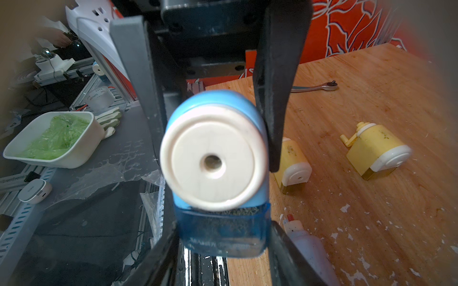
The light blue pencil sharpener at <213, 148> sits 5.5cm from the gripper's fingertips.
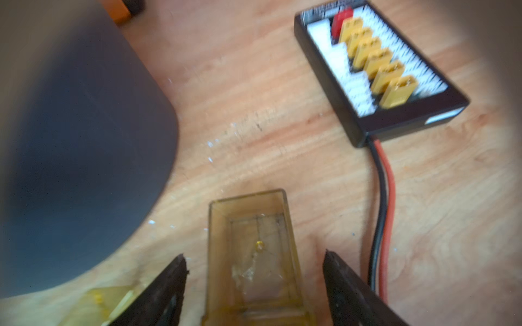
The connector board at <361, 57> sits 15.6cm from the gripper's fingertips.
